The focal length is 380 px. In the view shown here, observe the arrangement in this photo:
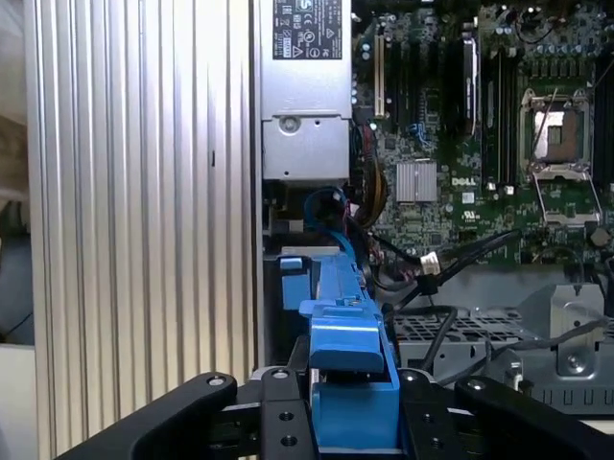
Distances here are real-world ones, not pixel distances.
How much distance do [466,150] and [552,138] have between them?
9.4 cm

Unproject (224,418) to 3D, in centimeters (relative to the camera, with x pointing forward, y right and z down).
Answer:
(10.1, -2.2, 5.0)

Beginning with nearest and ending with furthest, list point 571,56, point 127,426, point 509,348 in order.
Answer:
point 127,426 → point 509,348 → point 571,56

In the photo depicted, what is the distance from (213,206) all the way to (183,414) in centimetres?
37.1

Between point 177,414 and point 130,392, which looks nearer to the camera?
point 177,414

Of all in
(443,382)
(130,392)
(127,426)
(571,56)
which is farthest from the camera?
(130,392)

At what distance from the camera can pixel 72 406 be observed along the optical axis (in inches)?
17.92

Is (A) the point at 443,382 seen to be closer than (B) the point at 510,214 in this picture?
Yes

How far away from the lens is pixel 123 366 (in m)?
0.451

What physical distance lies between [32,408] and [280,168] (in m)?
0.590

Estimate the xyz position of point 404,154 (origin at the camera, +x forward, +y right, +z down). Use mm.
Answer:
(415, 106, -87)

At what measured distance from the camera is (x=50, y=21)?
17.14 inches

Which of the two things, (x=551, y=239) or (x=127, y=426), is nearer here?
(x=127, y=426)

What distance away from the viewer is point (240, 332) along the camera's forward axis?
448 millimetres

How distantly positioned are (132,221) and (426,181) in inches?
13.32

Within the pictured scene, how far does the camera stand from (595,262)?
1.378 ft

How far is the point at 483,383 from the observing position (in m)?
0.110

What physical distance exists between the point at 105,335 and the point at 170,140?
24.5cm

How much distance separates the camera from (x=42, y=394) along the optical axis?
0.455 metres

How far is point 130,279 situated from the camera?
45.1cm

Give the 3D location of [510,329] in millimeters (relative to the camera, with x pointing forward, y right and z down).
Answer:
(385, 208, 97)

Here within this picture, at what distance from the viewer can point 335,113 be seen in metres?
0.271

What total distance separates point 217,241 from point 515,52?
38.2cm
